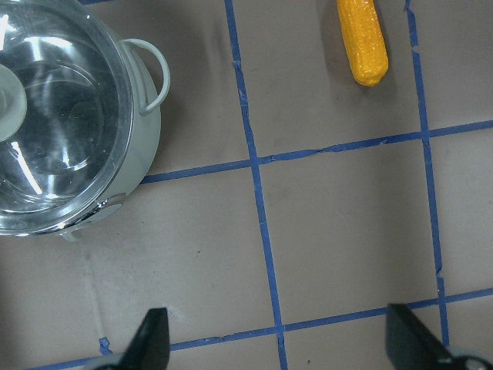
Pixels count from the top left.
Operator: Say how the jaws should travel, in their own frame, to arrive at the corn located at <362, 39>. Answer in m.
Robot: 0.126 m right, 0.209 m up, 0.293 m forward
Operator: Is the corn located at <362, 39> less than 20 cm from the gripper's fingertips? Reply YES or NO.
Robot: NO
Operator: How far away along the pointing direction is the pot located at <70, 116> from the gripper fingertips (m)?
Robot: 0.269 m
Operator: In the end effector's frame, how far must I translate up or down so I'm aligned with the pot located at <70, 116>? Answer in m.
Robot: 0.115 m up
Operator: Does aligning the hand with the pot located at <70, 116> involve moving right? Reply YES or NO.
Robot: NO
